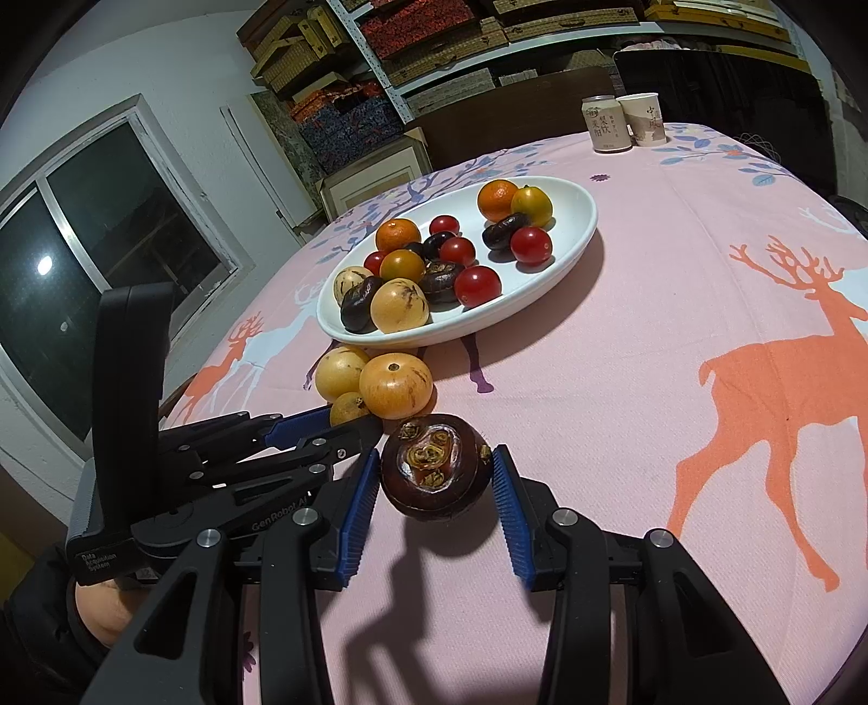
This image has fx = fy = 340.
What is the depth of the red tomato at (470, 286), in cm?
22.2
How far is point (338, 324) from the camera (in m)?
0.268
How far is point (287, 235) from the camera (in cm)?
146.7
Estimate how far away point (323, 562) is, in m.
0.064
